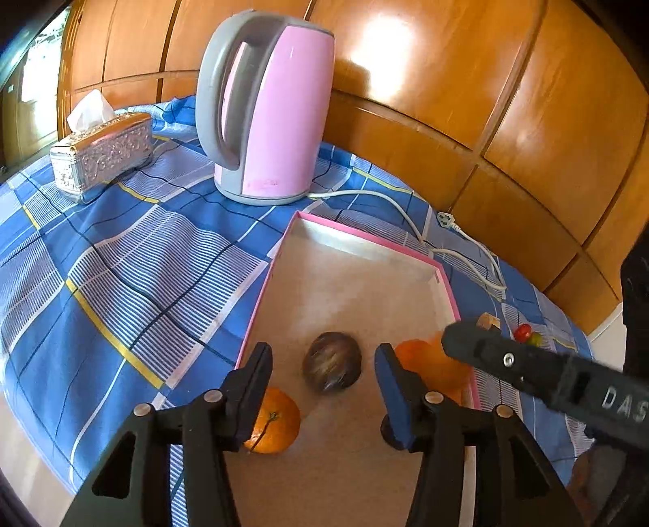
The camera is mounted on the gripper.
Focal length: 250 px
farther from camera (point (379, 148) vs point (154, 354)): Point (379, 148)
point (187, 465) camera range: 4.4 cm
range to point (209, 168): 33.9 cm
